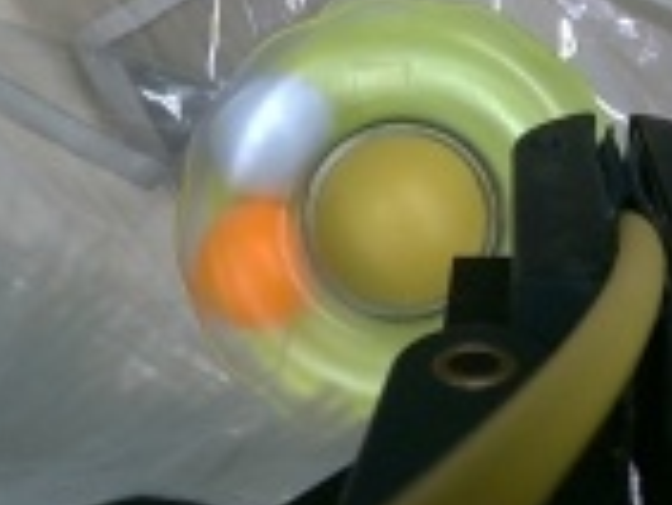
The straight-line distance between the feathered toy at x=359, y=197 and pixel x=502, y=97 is 2.7 cm.
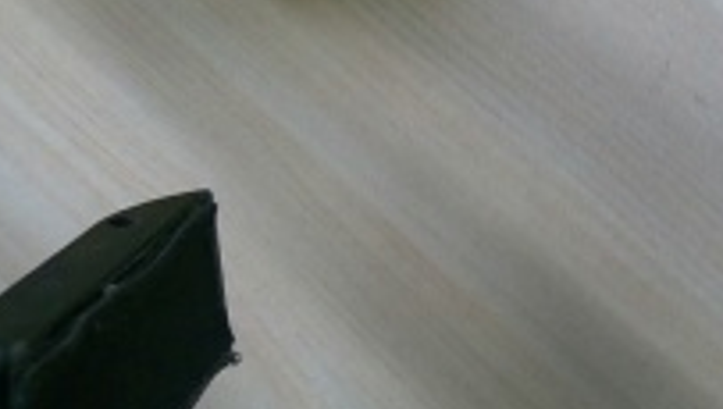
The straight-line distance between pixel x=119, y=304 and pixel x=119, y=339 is 0.3 cm.
